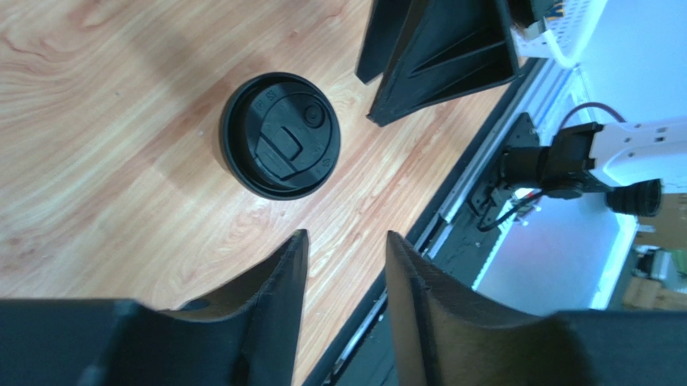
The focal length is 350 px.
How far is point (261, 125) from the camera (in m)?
0.22
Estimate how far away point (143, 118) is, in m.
0.27
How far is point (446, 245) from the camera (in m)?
0.48
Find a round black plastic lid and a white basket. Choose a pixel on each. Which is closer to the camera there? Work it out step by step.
Round black plastic lid: at (280, 134), depth ≈ 22.9 cm
White basket: at (569, 34), depth ≈ 47.2 cm
Depths: 22.9 < 47.2
Closer: round black plastic lid
